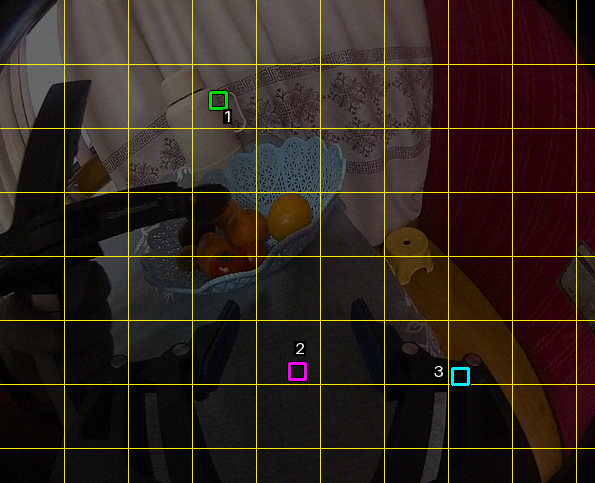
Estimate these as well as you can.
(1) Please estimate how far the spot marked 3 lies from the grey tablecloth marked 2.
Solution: Around 0.088 metres, point to point.
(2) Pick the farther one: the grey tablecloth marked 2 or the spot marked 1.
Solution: I think the spot marked 1.
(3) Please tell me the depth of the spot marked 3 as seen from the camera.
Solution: Maybe 0.055 metres.
